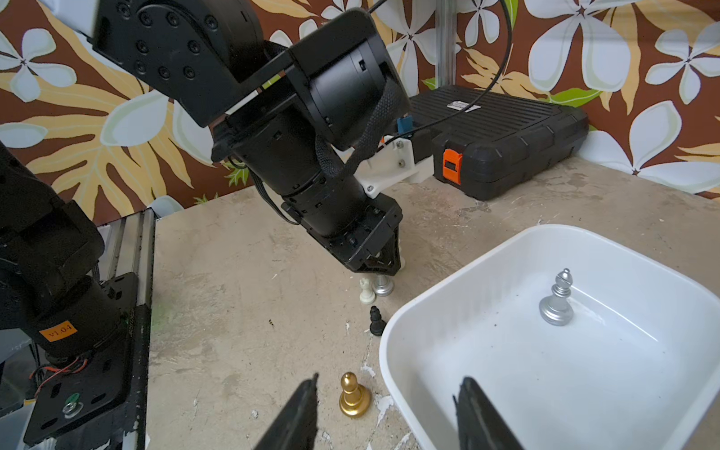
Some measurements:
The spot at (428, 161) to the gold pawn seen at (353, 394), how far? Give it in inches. Looks like 8.4 in.
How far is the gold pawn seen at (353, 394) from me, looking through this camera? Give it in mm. I'd say 251 mm.
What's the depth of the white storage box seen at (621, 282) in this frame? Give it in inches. Roughly 10.4 in from the viewpoint.
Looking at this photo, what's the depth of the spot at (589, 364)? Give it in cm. Roughly 24.7 cm from the viewpoint.
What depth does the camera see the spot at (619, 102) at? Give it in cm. It's roughly 47.7 cm from the lens.
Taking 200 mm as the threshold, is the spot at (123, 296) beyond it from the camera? yep
